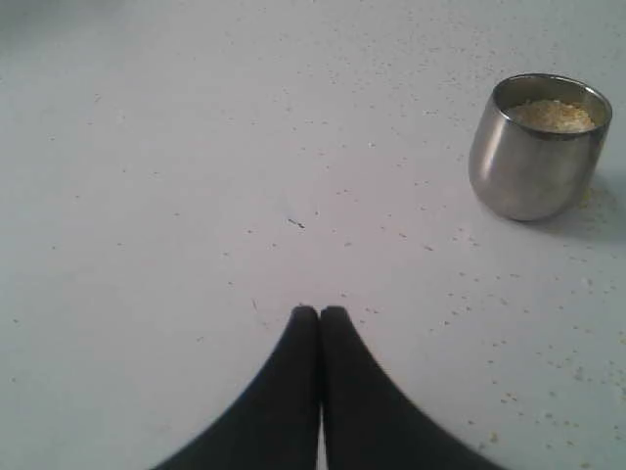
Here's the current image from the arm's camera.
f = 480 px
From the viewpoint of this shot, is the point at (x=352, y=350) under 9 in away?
Yep.

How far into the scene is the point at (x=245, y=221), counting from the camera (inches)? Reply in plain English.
The point at (x=245, y=221) is at a depth of 12.9 in.

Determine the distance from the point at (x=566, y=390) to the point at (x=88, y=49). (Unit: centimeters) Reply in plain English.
The point at (x=566, y=390) and the point at (x=88, y=49) sit about 53.2 cm from each other.

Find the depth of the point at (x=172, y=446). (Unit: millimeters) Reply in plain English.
From the viewpoint of this photo, the point at (x=172, y=446) is 225 mm away.

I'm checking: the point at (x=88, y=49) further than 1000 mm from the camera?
Nope.

